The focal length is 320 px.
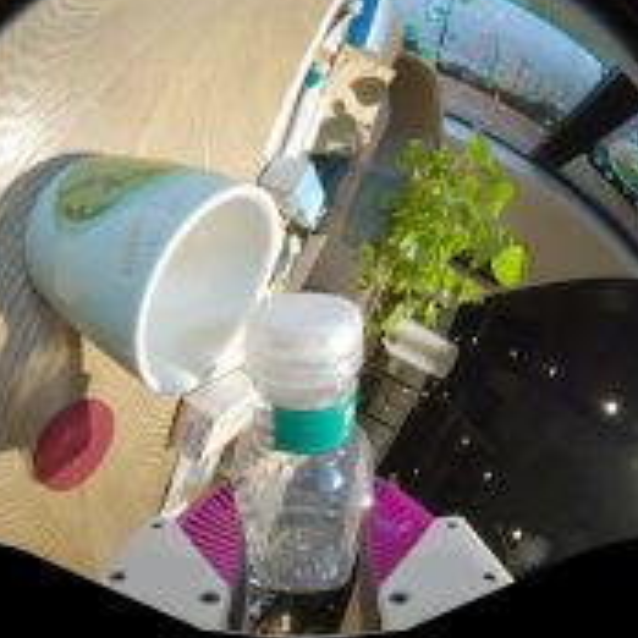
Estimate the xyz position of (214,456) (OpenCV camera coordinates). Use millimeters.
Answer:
(-174, 226, 479)

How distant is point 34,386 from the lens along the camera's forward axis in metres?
0.128

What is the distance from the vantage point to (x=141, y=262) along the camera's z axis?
0.245 ft

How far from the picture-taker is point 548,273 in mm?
2529

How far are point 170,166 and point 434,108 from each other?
4.555 feet

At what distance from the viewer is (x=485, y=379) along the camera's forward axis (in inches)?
162.28

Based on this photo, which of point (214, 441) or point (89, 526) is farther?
point (214, 441)

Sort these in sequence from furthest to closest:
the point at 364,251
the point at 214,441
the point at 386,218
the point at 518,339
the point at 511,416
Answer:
the point at 518,339 > the point at 511,416 > the point at 364,251 > the point at 386,218 > the point at 214,441

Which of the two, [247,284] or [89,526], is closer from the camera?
[247,284]

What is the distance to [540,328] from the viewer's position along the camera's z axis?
3.154 m

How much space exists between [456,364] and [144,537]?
5734mm

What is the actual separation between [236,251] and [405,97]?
4.488ft

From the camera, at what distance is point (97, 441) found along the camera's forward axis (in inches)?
7.87

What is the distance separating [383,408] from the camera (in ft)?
20.814

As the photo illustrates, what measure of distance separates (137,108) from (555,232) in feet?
8.010

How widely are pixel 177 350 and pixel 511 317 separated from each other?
4740 millimetres

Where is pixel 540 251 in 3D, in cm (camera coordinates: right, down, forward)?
(188.4, -62.7, 219.3)

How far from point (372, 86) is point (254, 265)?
1.087ft

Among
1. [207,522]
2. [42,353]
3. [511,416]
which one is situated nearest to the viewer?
[207,522]

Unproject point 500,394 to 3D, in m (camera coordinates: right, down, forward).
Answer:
(2.377, 0.914, 3.608)

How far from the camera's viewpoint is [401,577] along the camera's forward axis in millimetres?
65

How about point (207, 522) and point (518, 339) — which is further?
point (518, 339)

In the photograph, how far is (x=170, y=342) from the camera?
13.5 centimetres
